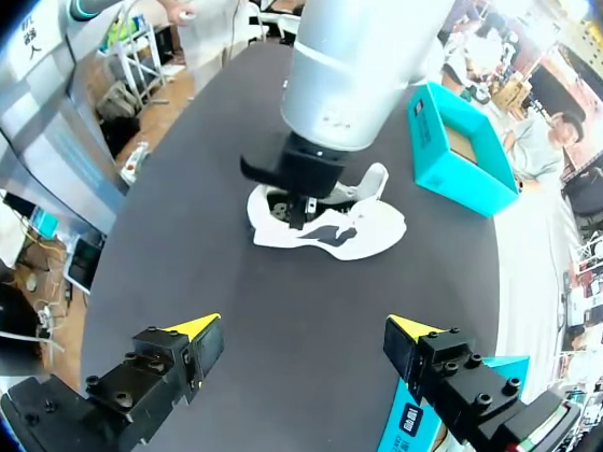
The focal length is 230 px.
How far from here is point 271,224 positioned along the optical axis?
0.33m

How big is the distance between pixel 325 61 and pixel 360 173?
0.39m

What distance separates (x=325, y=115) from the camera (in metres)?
0.16

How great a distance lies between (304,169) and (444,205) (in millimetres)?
459

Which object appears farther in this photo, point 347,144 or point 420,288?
point 420,288

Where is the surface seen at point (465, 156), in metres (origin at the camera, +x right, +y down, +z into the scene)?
(0.561, -0.247, 0.604)

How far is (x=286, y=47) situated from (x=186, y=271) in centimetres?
90.7

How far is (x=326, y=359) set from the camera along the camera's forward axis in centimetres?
33.5

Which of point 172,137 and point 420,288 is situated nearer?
point 420,288

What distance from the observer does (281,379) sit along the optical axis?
0.31 m

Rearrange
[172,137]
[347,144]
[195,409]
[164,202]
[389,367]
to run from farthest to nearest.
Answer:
[172,137]
[164,202]
[389,367]
[195,409]
[347,144]

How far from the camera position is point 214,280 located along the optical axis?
36.2cm

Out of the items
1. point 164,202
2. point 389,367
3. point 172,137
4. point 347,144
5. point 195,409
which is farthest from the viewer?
point 172,137

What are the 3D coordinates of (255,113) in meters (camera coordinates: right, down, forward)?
(-0.119, -0.293, 0.530)

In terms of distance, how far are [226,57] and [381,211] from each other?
102.2 cm

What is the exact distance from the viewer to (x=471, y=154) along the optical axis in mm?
619

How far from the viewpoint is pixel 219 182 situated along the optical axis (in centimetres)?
43.6

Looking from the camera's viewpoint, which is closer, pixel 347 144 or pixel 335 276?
pixel 347 144

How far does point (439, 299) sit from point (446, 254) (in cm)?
11.0

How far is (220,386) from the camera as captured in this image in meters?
0.29

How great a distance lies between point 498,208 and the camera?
18.41 inches

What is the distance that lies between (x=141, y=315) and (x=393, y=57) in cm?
48.6

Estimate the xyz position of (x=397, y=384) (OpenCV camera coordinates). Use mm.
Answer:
(183, 300, 324)
